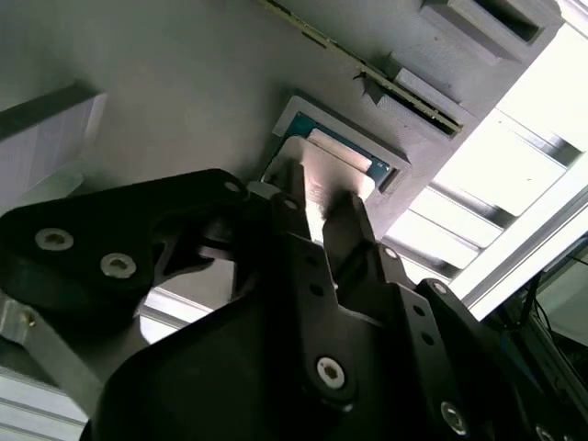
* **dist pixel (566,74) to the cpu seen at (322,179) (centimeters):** 10.8
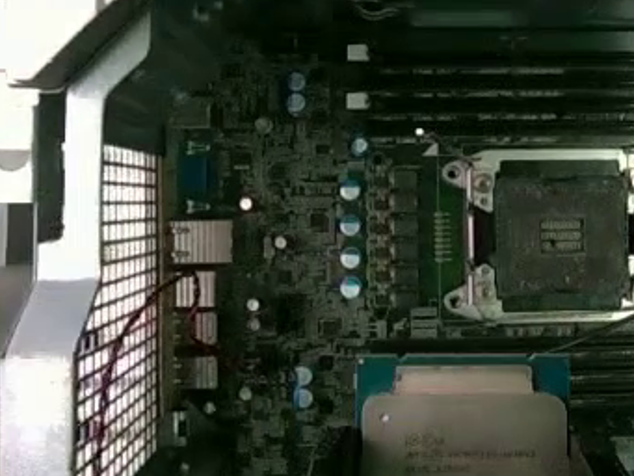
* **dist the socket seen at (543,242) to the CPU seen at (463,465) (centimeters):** 18.0
